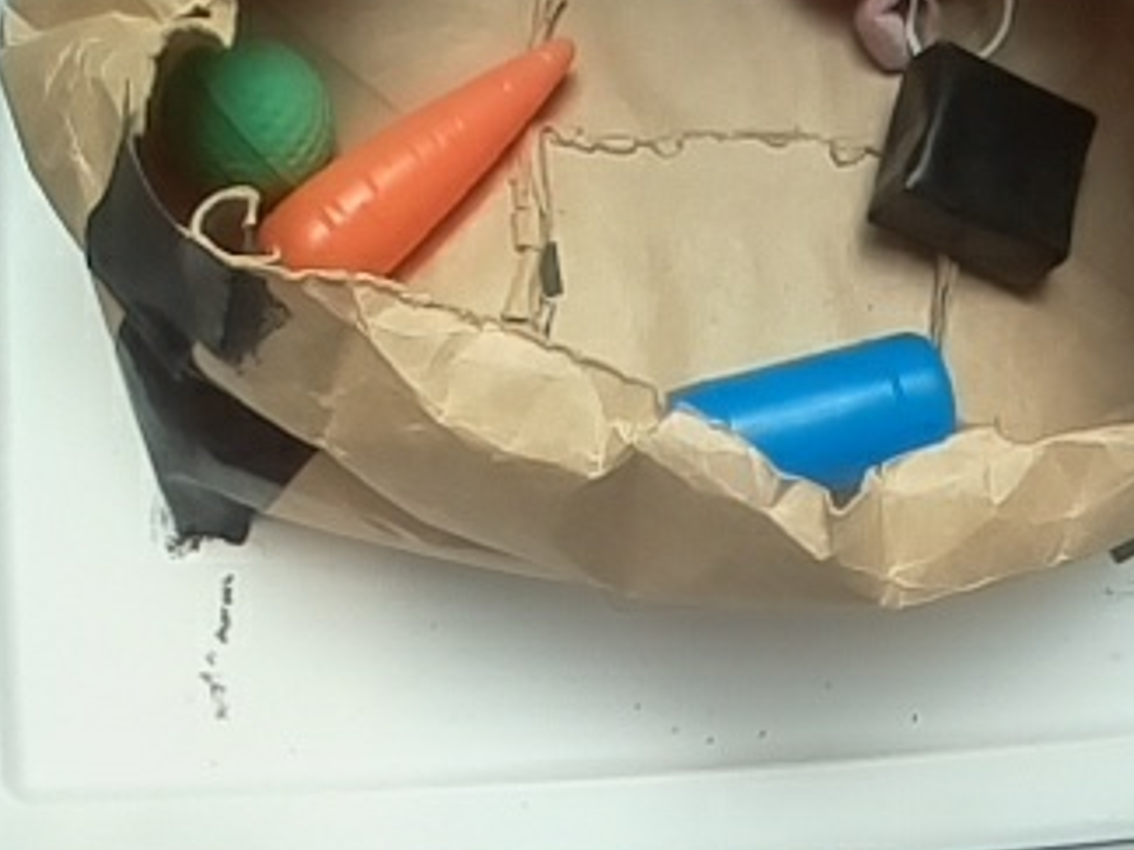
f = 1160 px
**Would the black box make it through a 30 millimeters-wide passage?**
No

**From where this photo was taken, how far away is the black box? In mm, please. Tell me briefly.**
It's about 270 millimeters away.

